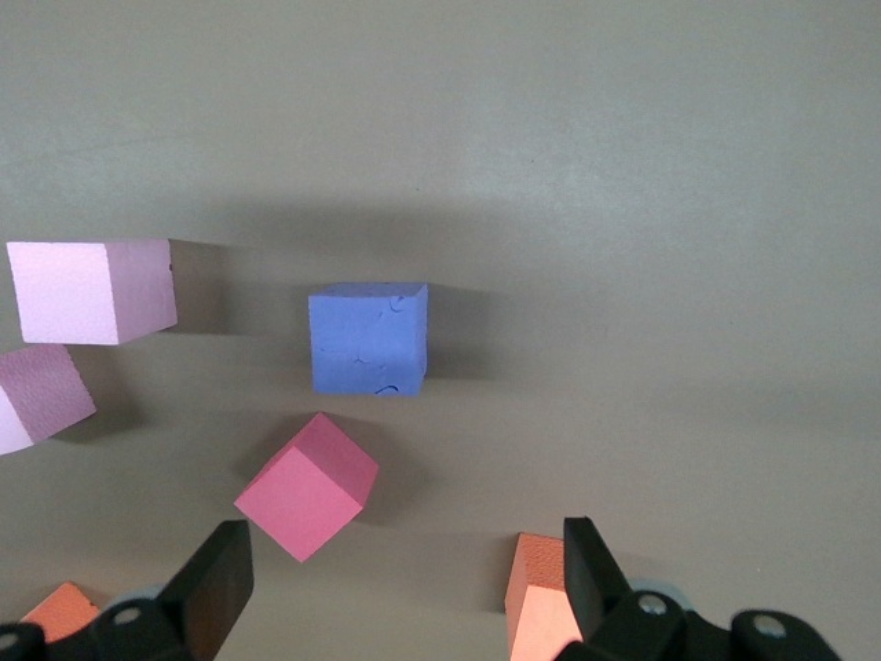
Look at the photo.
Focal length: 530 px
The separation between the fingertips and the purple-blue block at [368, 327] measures sixteen centimetres.
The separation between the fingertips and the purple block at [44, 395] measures thirty-two centimetres.
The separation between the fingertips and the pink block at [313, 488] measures eighteen centimetres.
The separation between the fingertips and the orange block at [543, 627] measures twenty-three centimetres.
